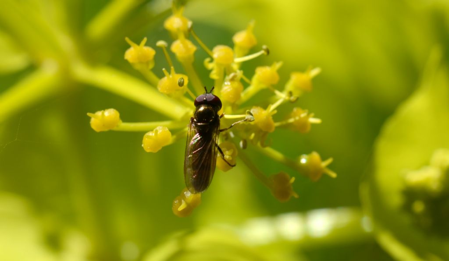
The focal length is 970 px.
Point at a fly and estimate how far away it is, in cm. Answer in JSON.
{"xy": [204, 142], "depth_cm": 7.0}
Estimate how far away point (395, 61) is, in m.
0.090
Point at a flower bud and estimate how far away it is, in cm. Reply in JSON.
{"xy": [315, 166], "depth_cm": 7.2}
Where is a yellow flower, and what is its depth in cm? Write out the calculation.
Position in the image: (228, 108)
Edge pixels: (126, 57), (331, 159)
Span in pixels = √((331 − 126)² + (159 − 57)²) = 229 px
True span ≈ 1.7 cm
Depth = focal length × true span / span in pixels = 970 × 1.7 / 229 = 7.2 cm
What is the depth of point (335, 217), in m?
0.088
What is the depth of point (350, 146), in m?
0.089
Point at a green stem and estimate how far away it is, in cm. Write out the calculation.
Position in the image: (129, 89)
Edge pixels: (73, 66), (190, 112)
Span in pixels = √((190 − 73)² + (112 − 66)²) = 126 px
True span ≈ 1.0 cm
Depth = focal length × true span / span in pixels = 970 × 1.0 / 126 = 7.7 cm
